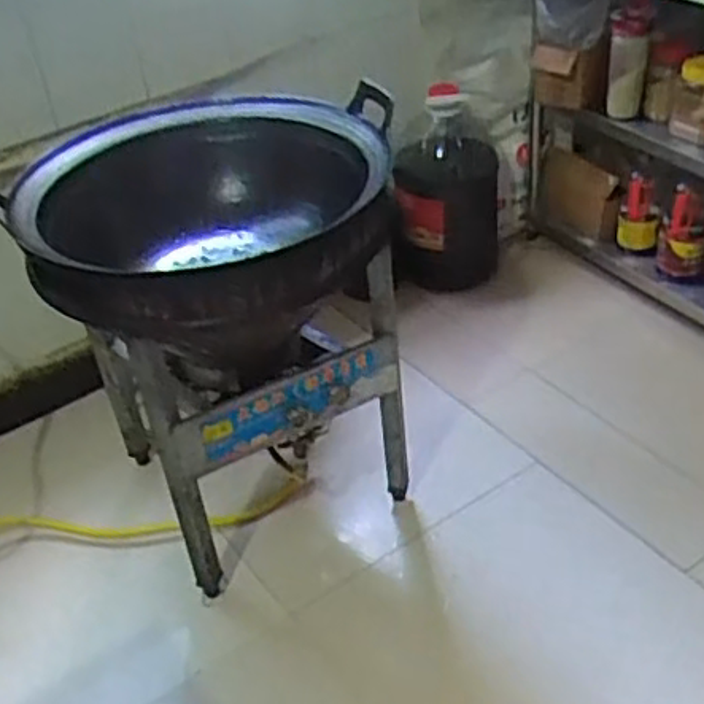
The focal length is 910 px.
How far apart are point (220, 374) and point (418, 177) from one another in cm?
88.1

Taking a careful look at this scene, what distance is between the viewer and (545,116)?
224.1cm

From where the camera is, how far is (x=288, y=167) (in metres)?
1.54

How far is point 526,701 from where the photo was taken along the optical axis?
145.4 centimetres

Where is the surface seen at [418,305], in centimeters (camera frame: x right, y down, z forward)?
(16.3, -11.2, 222.4)

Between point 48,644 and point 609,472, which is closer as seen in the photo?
point 48,644

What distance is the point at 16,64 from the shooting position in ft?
5.81

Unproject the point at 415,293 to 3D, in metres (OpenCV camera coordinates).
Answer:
(0.156, -0.143, 2.233)

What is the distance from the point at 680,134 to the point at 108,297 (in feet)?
4.50

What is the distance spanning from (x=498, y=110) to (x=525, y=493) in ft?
3.26

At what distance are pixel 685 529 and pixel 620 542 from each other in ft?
0.45

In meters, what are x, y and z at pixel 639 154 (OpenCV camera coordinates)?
(0.667, -0.457, 2.119)

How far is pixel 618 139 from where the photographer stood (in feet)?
6.83

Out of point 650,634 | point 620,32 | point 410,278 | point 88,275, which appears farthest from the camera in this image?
point 410,278

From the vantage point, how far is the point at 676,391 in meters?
1.95

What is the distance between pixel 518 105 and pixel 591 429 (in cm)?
89.4

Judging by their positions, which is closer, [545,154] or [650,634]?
[650,634]

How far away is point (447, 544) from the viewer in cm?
165.2

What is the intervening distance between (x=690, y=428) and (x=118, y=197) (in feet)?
3.98

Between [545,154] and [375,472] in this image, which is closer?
[375,472]

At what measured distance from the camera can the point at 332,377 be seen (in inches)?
60.25

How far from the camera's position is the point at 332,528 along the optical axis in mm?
1766

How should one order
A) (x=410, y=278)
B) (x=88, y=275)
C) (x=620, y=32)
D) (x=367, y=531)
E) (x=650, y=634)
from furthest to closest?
(x=410, y=278)
(x=620, y=32)
(x=367, y=531)
(x=650, y=634)
(x=88, y=275)
